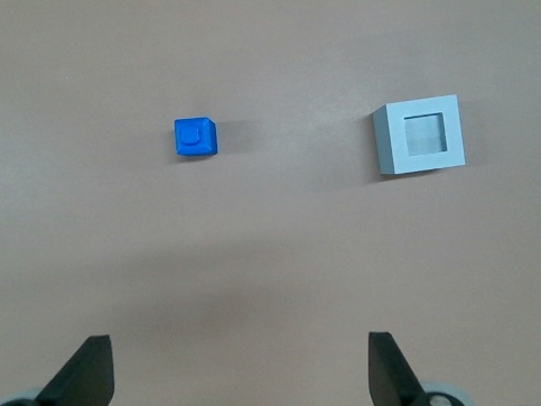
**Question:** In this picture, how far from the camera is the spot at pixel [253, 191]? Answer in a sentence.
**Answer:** The spot at pixel [253, 191] is at a depth of 62.6 cm.

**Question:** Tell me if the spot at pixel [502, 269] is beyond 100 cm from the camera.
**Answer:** no

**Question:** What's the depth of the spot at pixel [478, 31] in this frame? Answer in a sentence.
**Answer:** Relative to the camera, the spot at pixel [478, 31] sits at a depth of 60.2 cm.

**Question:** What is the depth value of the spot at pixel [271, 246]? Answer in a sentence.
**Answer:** Looking through the camera, the spot at pixel [271, 246] is about 63.0 cm away.

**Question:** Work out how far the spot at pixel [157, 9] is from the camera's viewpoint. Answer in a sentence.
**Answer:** The spot at pixel [157, 9] appears at a camera distance of 61.2 cm.

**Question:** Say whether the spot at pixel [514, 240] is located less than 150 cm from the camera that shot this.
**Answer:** yes

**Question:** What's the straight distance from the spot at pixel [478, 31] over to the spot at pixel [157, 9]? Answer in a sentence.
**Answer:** The direct distance between the spot at pixel [478, 31] and the spot at pixel [157, 9] works out to 46.4 cm.

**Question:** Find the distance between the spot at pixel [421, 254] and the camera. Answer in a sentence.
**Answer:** From the viewpoint of this photo, the spot at pixel [421, 254] is 62.5 cm away.

